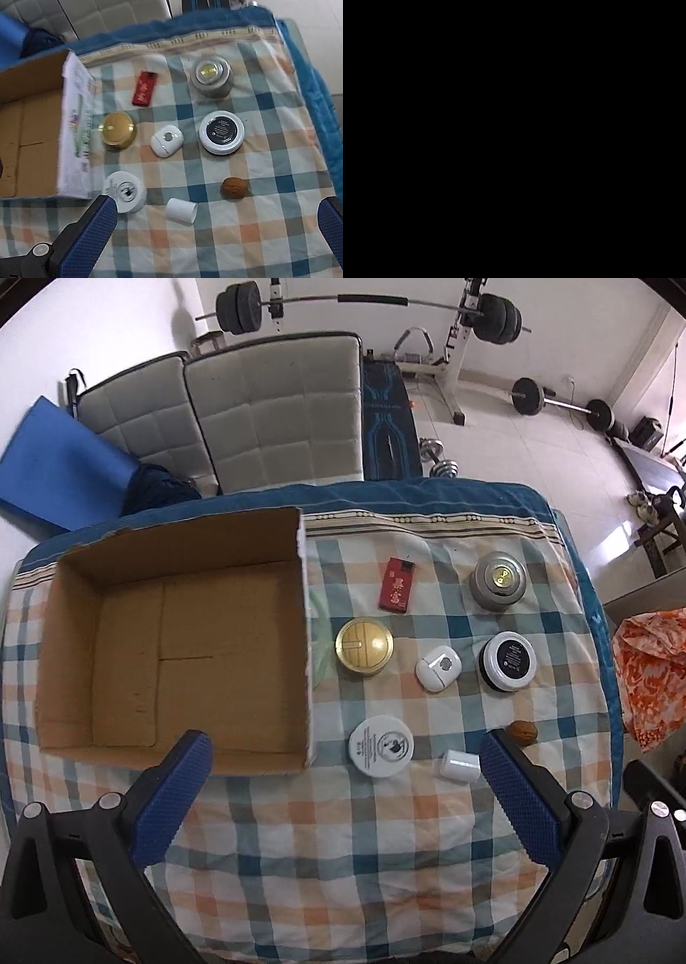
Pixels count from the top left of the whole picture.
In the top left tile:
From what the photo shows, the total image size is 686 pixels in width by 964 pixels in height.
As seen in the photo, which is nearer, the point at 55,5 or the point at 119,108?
the point at 119,108

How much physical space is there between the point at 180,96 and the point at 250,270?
0.346 m

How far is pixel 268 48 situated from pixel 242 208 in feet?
1.038

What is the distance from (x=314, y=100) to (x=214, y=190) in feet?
0.855

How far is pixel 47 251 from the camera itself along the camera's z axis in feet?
0.272

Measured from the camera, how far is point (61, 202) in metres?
0.456

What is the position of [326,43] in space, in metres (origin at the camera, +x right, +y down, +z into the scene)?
(0.966, -0.611, 1.234)

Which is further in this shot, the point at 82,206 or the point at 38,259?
the point at 82,206

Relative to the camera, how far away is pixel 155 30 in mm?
519

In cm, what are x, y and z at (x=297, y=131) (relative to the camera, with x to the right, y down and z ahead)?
(22.3, -1.2, 39.6)

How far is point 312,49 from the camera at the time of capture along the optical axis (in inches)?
48.82

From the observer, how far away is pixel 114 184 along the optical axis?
44.0 cm

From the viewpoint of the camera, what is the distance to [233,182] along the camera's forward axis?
0.399 metres

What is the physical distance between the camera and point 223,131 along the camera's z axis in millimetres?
421

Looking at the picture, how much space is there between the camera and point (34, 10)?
0.894 metres

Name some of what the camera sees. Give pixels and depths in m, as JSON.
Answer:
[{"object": "gold tin", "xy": [118, 128], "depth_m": 0.458}, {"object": "small white cylinder", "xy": [181, 210], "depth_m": 0.412}, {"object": "walnut", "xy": [233, 187], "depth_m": 0.397}, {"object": "white round lid", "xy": [124, 190], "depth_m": 0.435}, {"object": "white earbud case", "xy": [166, 139], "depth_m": 0.450}, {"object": "black-and-white jar", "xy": [221, 131], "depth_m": 0.422}]

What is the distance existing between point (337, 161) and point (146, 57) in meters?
0.440

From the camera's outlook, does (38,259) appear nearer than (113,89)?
Yes
